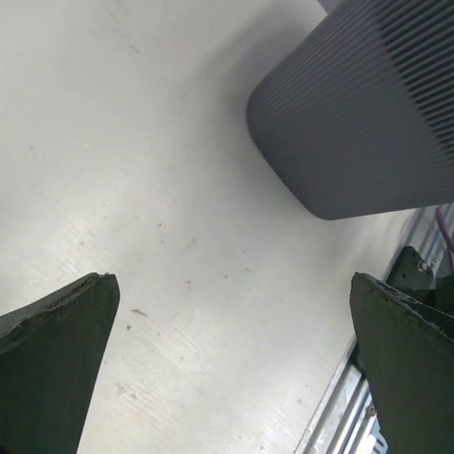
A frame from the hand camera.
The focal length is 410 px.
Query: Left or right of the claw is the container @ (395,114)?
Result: right
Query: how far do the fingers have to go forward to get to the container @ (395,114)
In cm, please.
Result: approx. 21.8cm
